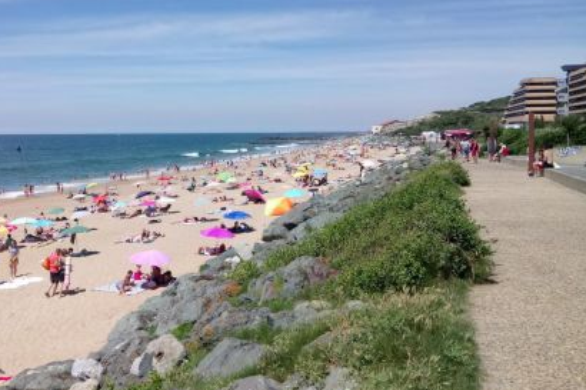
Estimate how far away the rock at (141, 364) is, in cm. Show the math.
Opposite edges: (141, 353), (141, 377)
Real size ≈ 30.7 cm
Size in pixels = 377 - 353 = 24 px
Focal length ≈ 600 px
Depth = focal length · real size / size in pixels = 600 · 30.7 / 24 = 767.5 cm
